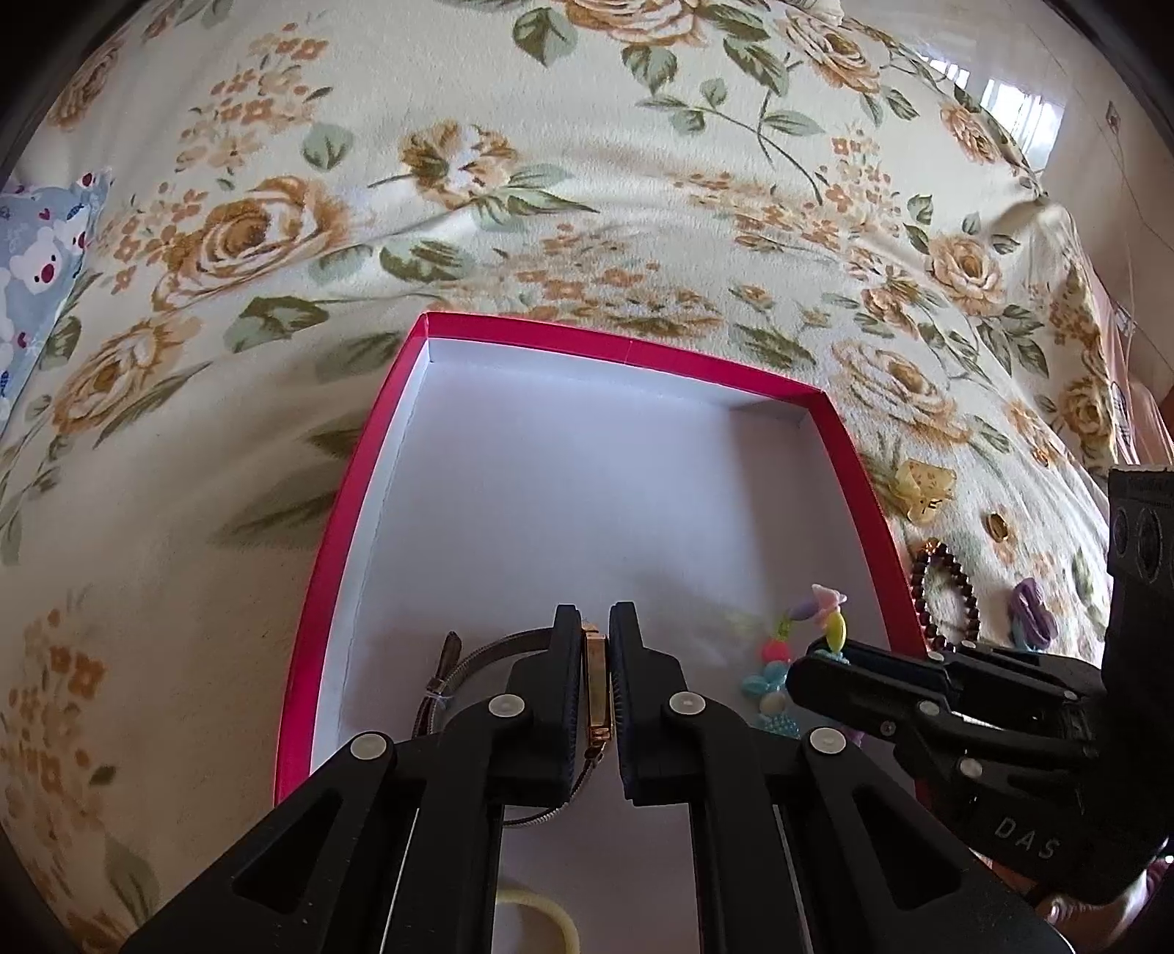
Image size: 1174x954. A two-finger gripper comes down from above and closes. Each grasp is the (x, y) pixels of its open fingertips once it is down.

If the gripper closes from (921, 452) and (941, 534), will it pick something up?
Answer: Yes

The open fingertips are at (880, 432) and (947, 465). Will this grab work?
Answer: No

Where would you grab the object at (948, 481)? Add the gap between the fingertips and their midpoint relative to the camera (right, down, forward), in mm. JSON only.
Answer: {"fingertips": [[889, 468], [958, 503]], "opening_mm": 65, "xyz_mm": [199, -10, 218]}

